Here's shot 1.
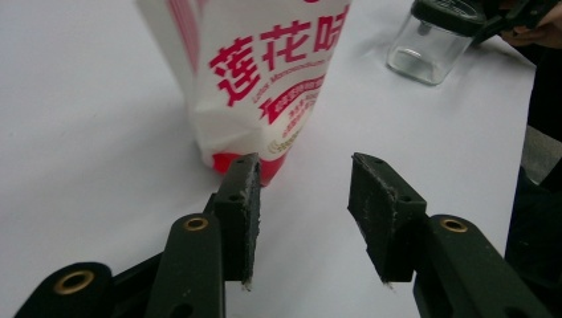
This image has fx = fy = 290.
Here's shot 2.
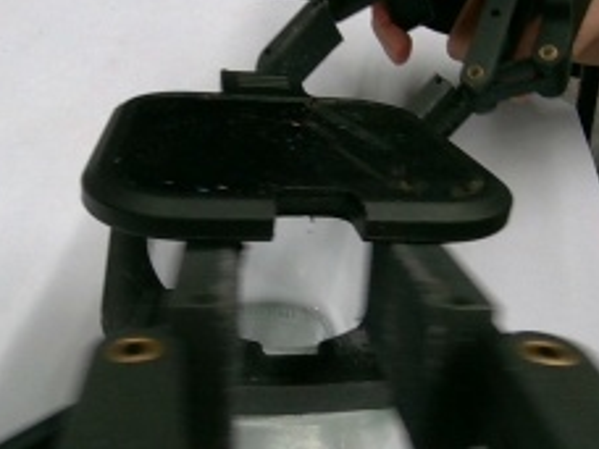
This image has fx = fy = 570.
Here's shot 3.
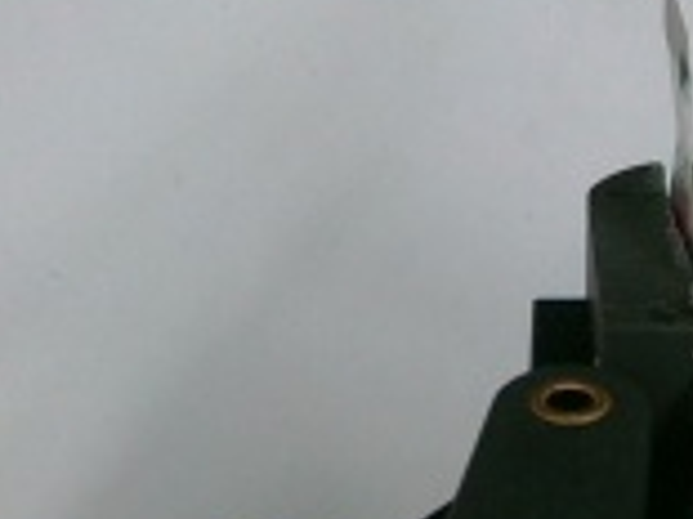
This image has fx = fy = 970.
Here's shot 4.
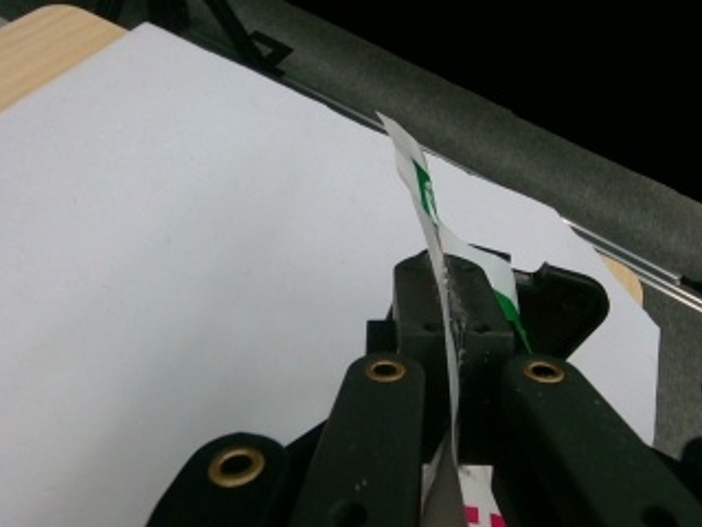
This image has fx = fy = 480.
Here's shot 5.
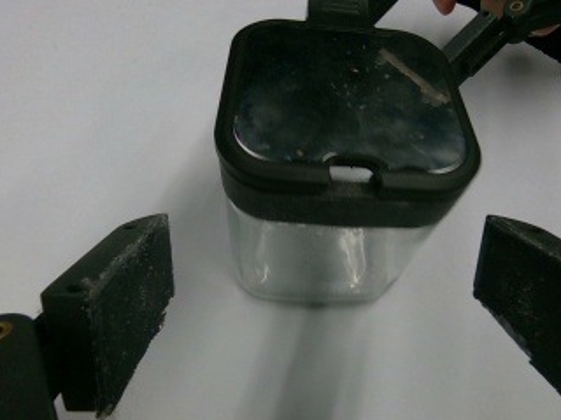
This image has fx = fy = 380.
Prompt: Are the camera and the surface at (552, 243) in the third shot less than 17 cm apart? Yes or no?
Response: No

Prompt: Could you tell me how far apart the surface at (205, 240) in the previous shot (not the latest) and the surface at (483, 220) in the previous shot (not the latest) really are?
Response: 21.4 cm

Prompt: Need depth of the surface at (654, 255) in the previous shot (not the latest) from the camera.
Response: 141.0 cm

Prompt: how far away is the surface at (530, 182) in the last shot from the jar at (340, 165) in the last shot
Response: 17.1 cm

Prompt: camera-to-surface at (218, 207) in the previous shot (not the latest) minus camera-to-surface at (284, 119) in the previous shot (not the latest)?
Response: -6.0 cm

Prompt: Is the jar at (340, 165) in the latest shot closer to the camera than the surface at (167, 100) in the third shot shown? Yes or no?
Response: Yes

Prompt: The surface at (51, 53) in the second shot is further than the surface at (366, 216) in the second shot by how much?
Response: 20.9 cm

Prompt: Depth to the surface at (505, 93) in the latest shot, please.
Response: 26.0 cm

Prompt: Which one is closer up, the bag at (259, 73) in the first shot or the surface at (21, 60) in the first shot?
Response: The bag at (259, 73) in the first shot

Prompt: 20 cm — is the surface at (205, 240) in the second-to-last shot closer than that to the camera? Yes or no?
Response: No

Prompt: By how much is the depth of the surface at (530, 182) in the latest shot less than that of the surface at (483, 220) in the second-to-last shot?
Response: 16.7 cm

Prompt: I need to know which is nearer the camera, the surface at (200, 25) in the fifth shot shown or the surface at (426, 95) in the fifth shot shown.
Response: The surface at (426, 95) in the fifth shot shown

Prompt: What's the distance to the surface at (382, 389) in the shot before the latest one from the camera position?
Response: 6.7 cm

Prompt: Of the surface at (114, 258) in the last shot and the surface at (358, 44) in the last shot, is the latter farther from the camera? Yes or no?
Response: Yes

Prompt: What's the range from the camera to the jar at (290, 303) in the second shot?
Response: 21.7 cm

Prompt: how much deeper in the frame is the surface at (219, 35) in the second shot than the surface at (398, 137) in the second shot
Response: 20.5 cm

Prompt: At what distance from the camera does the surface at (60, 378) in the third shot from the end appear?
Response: 30.8 cm

